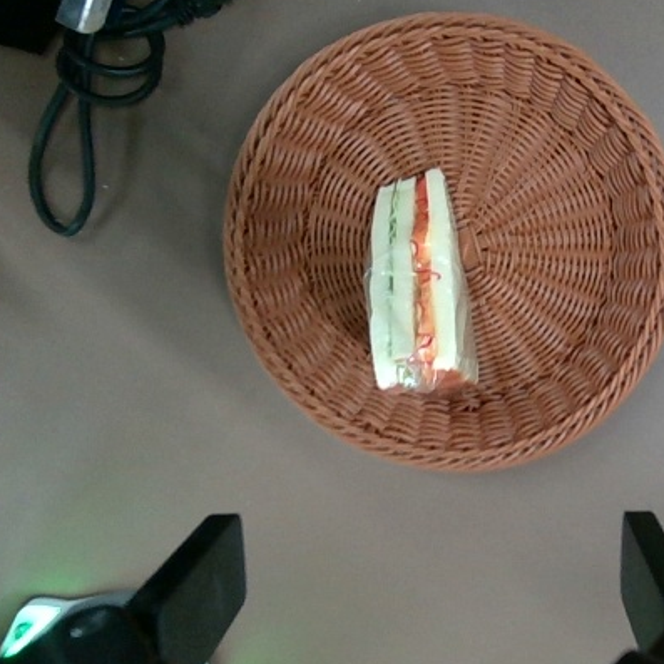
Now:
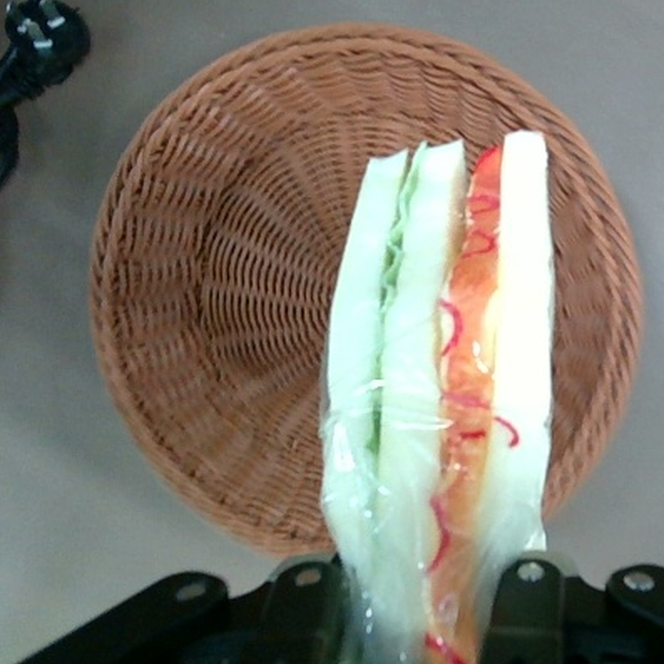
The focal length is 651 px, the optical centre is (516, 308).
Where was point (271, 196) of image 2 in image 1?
[384, 144]
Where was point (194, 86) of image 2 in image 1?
[347, 45]
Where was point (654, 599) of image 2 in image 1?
on the gripper
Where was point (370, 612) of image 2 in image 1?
moved
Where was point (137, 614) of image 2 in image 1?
on the gripper
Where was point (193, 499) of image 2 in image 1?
[287, 387]
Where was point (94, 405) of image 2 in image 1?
[194, 300]
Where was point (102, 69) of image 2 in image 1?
[248, 10]
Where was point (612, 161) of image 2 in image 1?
out of view
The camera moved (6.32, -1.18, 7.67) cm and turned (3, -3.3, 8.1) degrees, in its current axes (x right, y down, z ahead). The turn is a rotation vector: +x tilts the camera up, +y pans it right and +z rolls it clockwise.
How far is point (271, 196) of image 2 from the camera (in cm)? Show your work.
In image 1: (384, 144)
Lens distortion: small
Without the rotation = (384, 144) rotated by (-3, 3.3, -8.1) degrees = (405, 198)
Parallax in x = 405 - 271 = 134 px
Pixels from centre = 405 - 516 = -111 px
Depth = (focal length · move right - pixels from centre · move ahead) / parallax = (651 · 6.32 - (-111) · 7.67) / 134 = (4114.32 - (-851.37)) / 134 = 4965.69 / 134 = 37.1 cm
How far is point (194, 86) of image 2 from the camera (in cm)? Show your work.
In image 1: (347, 45)
Lens distortion: small
Without the rotation = (347, 45) rotated by (-3, 3.3, -8.1) degrees = (357, 110)
Parallax in x = 357 - 194 = 163 px
Pixels from centre = 357 - 516 = -159 px
Depth = (focal length · move right - pixels from centre · move ahead) / parallax = (651 · 6.32 - (-159) · 7.67) / 163 = (4114.32 - (-1219.53)) / 163 = 5333.85 / 163 = 32.7 cm
